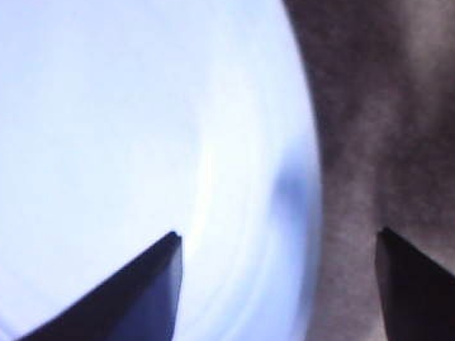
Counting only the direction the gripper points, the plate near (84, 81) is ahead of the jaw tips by 5.0 cm.
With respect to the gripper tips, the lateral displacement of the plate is 5.5 cm to the left.
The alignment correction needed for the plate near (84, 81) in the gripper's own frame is 5.5 cm to the left and 2.1 cm up.
